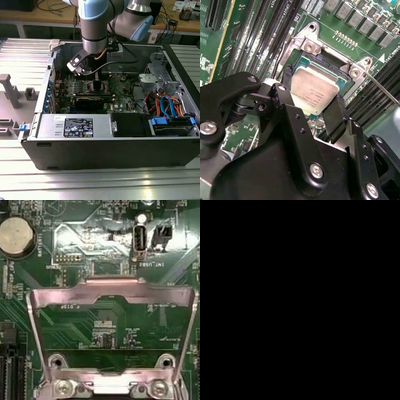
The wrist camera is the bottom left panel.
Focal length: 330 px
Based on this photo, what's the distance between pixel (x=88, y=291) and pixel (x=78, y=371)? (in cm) 5.9 cm
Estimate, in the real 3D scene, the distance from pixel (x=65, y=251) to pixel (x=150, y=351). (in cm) 6.9 cm
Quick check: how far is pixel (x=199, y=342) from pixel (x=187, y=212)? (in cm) 6.9 cm
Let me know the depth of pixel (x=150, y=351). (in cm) 16.7 cm
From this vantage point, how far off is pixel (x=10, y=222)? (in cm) 17.4 cm
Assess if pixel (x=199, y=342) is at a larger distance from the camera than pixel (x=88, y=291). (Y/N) Y
